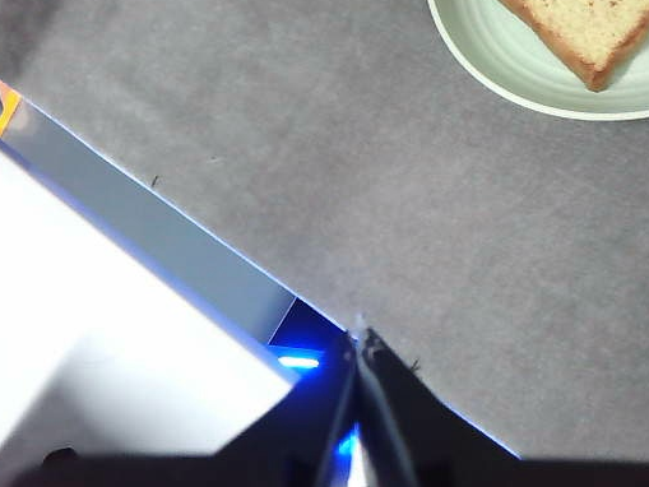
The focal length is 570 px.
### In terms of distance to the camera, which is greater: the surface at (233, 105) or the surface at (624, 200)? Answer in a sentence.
Of the surface at (233, 105) and the surface at (624, 200), the one sitting further away is the surface at (233, 105).

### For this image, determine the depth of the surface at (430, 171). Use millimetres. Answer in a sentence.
Seen from the camera, the surface at (430, 171) lies at a depth of 321 millimeters.

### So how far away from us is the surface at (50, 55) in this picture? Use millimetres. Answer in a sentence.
The range from the camera to the surface at (50, 55) is 467 millimeters.

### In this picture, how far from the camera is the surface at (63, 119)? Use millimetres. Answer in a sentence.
Along the camera's viewing axis, the surface at (63, 119) is 451 millimeters out.

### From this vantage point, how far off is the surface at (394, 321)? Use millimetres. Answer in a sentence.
The distance from the camera to the surface at (394, 321) is 321 millimeters.

